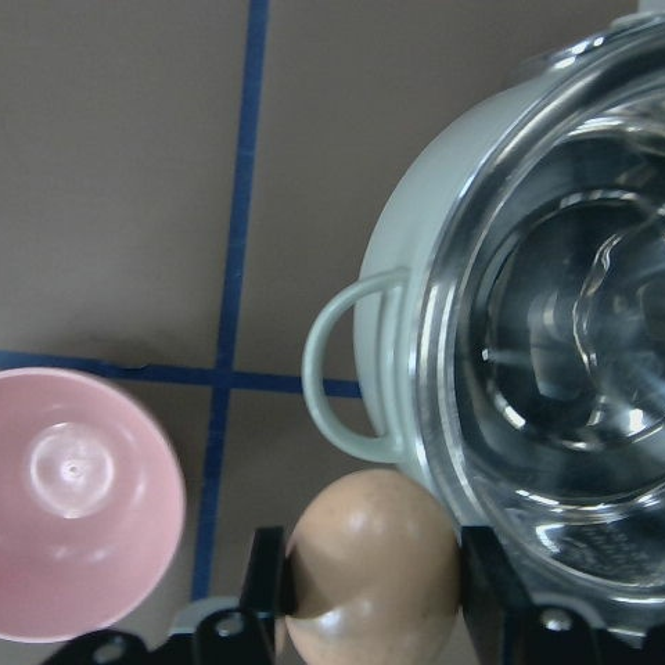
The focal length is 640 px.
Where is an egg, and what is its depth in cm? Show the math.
Location: (371, 546)
Edges: (291, 566), (457, 566)
Size in the image = 457 - 291 = 166 px
Physical size ≈ 3.7 cm
Distance = focal length * physical size / size in the image = 640 * 3.7 / 166 = 14.3 cm
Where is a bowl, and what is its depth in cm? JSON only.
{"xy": [36, 498], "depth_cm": 34.1}
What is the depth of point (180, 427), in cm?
35.2
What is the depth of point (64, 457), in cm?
34.2
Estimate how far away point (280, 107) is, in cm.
33.4
